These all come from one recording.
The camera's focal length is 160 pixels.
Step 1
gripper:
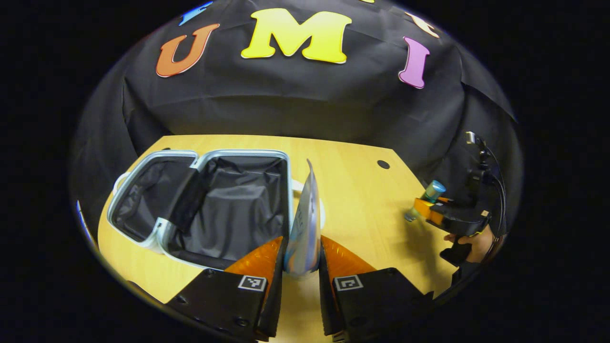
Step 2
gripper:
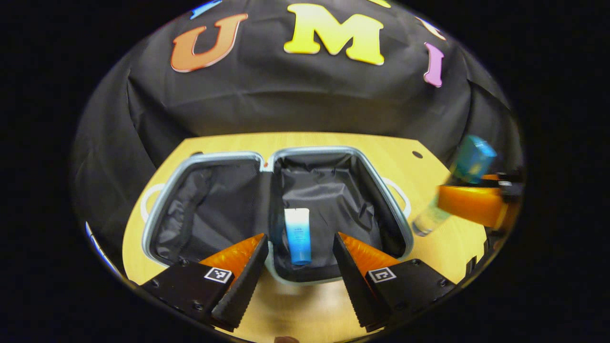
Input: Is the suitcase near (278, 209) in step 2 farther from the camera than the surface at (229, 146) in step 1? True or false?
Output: false
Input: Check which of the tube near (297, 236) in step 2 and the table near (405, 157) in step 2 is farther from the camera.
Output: the table
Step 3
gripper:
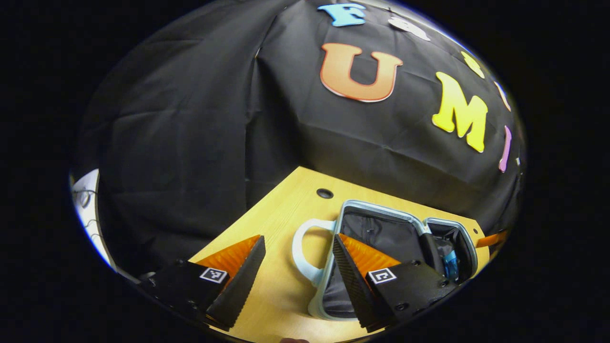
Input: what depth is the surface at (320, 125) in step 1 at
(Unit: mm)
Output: 514 millimeters
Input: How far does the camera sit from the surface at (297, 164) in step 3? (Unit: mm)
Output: 577 millimeters
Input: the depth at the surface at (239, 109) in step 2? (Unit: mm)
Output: 433 millimeters
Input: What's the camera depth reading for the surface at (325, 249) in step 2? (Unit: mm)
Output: 225 millimeters
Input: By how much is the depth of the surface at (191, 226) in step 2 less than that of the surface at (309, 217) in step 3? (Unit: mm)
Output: 109 millimeters
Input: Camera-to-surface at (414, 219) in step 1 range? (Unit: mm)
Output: 320 millimeters
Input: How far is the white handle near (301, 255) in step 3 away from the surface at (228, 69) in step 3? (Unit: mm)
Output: 649 millimeters
